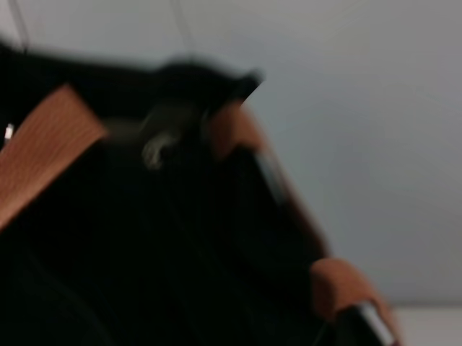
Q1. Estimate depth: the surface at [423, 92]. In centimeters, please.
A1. 43.9cm.

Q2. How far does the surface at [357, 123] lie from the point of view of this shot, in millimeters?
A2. Maybe 481mm.

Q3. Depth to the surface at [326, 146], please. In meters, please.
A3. 0.506m.

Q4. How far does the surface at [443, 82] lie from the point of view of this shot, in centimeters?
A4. The surface at [443, 82] sits about 42.9cm away.

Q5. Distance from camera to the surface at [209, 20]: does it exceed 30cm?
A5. Yes.

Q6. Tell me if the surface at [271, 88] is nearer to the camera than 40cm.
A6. No.

